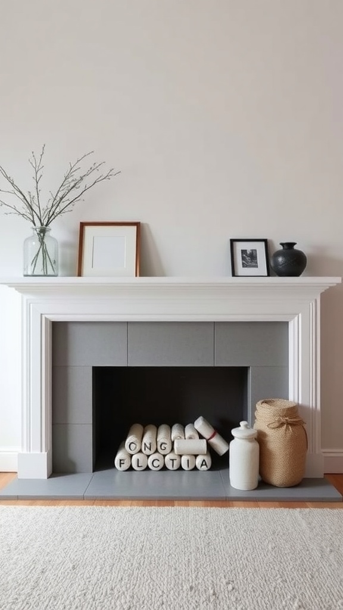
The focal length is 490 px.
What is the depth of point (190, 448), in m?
2.656
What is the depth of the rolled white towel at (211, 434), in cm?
272.9
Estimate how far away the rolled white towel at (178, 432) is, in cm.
273.0
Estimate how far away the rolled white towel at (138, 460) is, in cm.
264.5
